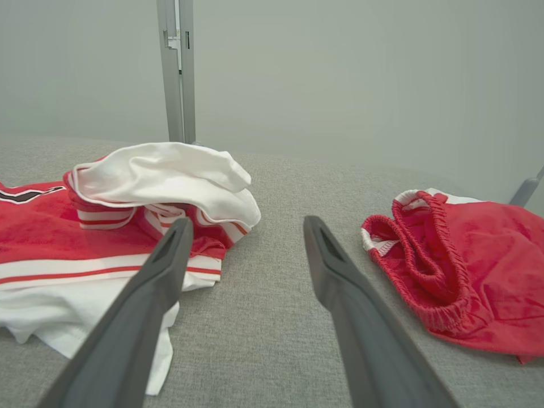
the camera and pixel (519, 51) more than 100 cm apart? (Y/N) N
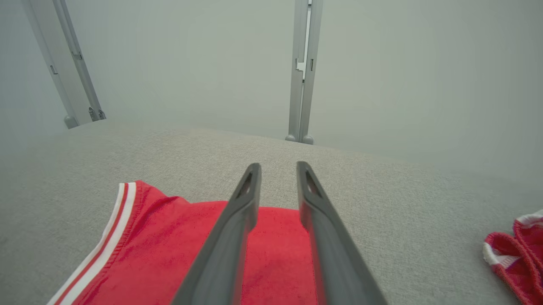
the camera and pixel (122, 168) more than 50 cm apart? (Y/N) N
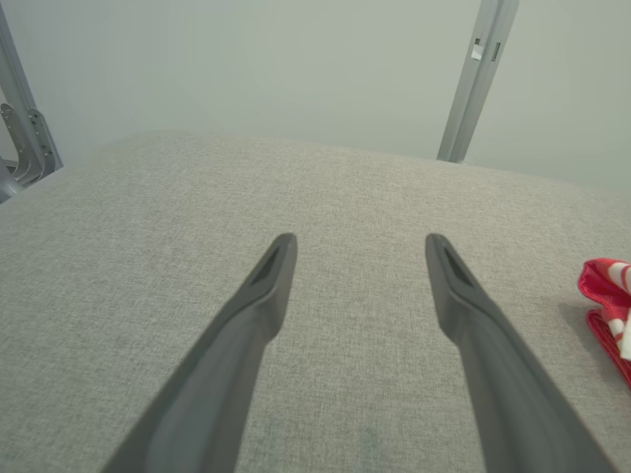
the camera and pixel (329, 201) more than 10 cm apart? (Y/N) Y
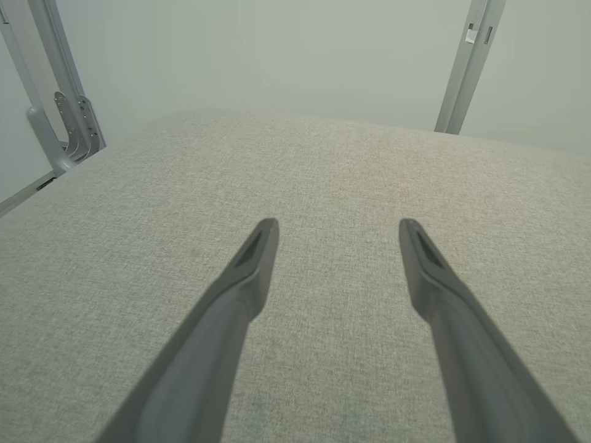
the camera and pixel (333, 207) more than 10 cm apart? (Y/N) Y
